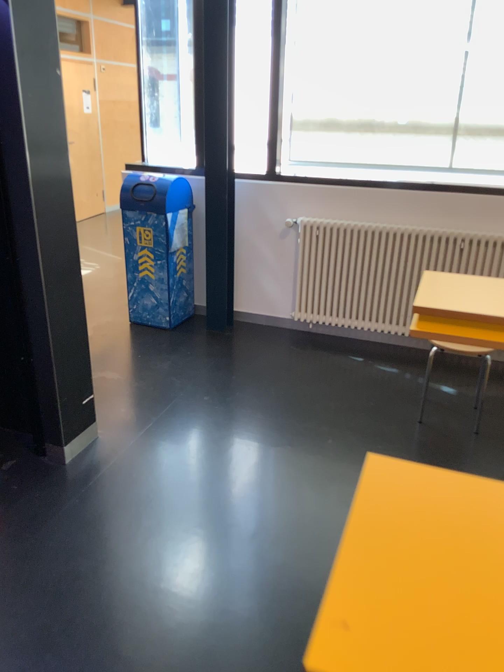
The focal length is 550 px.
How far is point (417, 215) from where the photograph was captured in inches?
141

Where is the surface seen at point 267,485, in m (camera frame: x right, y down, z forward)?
(0.07, 0.69, 2.45)

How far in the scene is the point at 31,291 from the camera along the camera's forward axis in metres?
2.28

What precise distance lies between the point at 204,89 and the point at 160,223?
0.93 meters

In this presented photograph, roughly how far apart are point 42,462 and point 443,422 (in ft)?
6.67

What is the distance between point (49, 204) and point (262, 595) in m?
1.66

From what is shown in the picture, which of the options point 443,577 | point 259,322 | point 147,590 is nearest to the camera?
point 443,577

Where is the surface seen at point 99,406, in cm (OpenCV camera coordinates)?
(-83, 43, 305)

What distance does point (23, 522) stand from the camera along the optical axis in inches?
86.3

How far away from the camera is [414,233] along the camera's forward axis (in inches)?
141

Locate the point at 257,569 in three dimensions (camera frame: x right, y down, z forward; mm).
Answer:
(23, 867, 1996)

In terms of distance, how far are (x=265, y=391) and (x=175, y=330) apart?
109cm

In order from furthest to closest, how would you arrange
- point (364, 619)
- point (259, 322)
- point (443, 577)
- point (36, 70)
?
point (259, 322), point (36, 70), point (443, 577), point (364, 619)

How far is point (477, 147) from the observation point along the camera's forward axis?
3432 millimetres

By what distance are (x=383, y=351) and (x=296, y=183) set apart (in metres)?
1.30

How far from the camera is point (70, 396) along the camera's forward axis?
2.49m

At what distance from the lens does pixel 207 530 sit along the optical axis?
2178 millimetres

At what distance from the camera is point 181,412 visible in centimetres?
302

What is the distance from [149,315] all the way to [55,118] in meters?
2.05

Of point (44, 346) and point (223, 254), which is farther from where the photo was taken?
point (223, 254)

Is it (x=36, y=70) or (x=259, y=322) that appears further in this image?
(x=259, y=322)

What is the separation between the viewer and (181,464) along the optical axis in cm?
258

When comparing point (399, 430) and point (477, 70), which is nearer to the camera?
point (399, 430)
